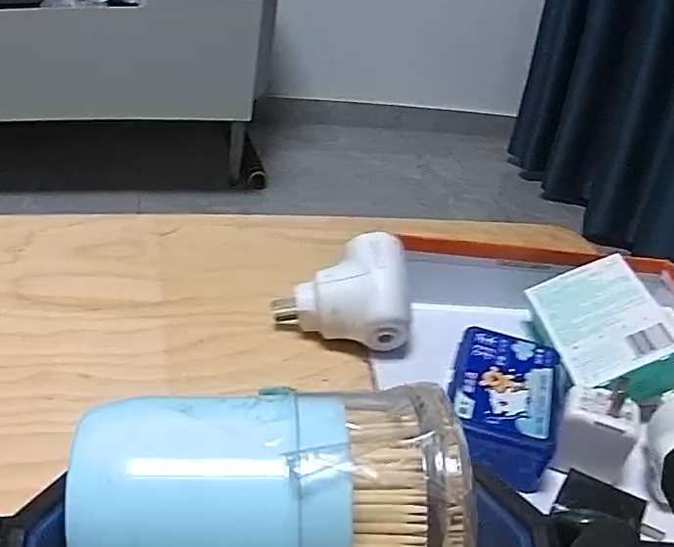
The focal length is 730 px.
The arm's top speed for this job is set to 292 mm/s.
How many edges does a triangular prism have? A triangular prism has nine edges.
Distance of the wooden counter at pixel (9, 330) from the lens? No need to be exact. Close to 371 mm.
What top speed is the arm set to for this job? The arm's top speed is set to 292 mm/s.
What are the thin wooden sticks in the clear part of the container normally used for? They are normally used for picking food from between the teeth.
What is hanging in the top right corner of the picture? It is a dark blue curtain.
Estimate the camera's range to the toothpick jar at pixel (268, 511). No need to be exact. Approximately 103 mm.
Given the spot at pixel (508, 398) and the surface at (435, 440), return the one farther from the camera. My answer is the spot at pixel (508, 398).
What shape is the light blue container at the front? It is a cylinder with rounded edges.
